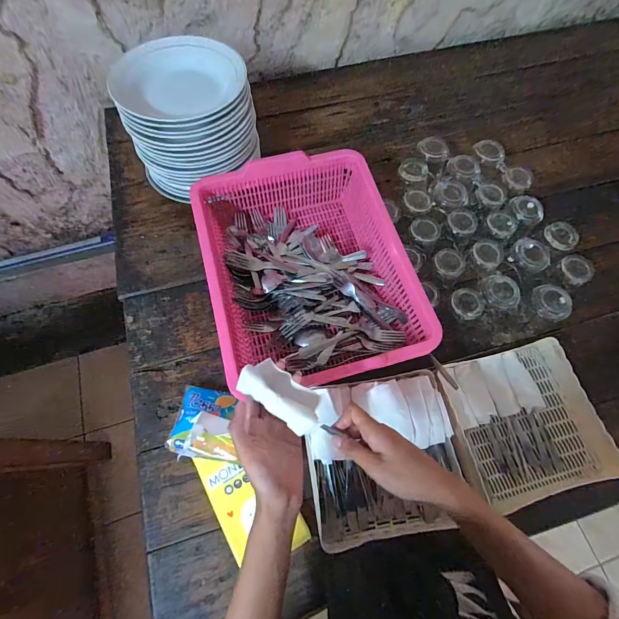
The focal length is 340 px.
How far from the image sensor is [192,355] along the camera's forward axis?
600 mm

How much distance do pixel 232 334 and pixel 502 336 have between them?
1.574ft

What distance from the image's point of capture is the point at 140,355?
0.589 meters

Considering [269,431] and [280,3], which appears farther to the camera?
[280,3]

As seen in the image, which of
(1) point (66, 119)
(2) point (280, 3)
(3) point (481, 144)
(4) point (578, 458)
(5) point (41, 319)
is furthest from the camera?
(5) point (41, 319)

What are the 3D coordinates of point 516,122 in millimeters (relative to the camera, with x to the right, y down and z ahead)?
(473, -428, 780)

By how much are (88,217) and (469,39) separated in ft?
4.275

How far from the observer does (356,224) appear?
0.658 m

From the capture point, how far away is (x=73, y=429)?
1204 mm

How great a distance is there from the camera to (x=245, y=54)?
2.743 feet

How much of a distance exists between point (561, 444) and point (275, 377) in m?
0.483

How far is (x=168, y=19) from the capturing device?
0.732m

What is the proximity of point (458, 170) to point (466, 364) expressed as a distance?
1.220 feet

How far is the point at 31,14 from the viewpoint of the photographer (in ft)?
2.183

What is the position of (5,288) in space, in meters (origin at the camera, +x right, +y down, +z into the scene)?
(-1.113, -0.076, 1.249)

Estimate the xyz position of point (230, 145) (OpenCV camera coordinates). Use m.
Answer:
(-0.150, -0.309, 0.644)

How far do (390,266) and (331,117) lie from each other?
49.5cm

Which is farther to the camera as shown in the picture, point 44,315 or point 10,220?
point 44,315

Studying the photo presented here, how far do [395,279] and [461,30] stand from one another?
844 mm

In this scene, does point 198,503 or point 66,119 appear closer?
point 198,503

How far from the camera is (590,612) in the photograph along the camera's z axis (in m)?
0.268

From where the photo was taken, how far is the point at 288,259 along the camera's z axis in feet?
2.000

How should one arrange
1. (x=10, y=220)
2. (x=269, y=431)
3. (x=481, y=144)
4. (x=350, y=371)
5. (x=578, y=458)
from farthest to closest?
(x=10, y=220) > (x=481, y=144) > (x=578, y=458) > (x=350, y=371) > (x=269, y=431)
